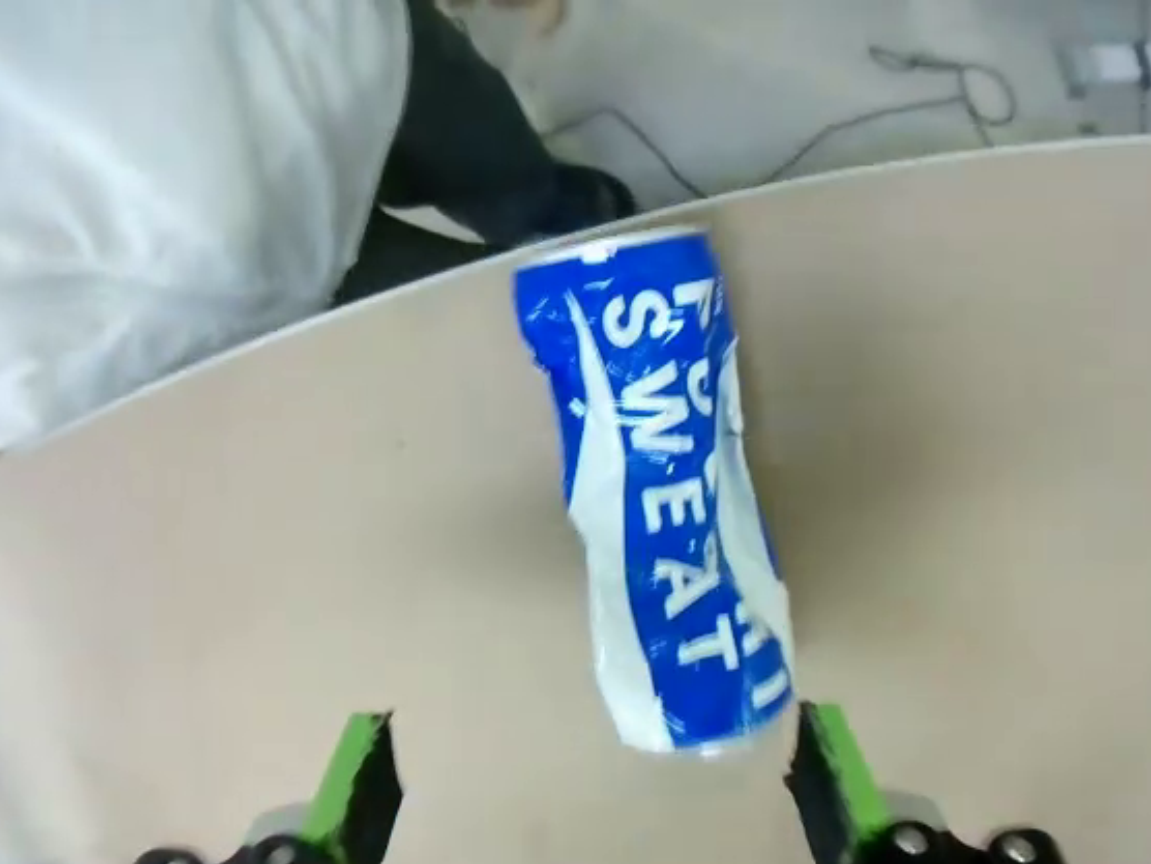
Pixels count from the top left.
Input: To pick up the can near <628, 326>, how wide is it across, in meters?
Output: 0.046 meters
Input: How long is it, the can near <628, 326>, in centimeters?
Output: 12.9 centimeters
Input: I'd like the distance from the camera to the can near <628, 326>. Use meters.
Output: 0.166 meters
